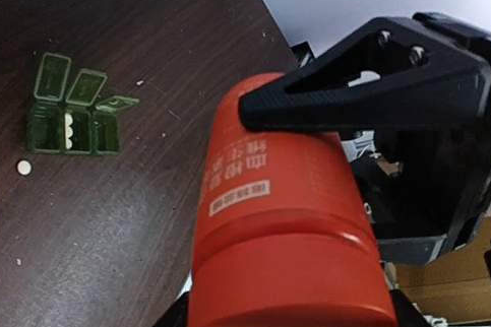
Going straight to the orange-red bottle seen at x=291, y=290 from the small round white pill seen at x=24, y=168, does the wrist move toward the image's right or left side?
right
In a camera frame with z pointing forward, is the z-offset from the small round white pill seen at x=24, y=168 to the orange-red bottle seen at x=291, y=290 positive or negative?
negative
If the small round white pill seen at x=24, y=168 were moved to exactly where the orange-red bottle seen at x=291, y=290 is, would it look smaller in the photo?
no
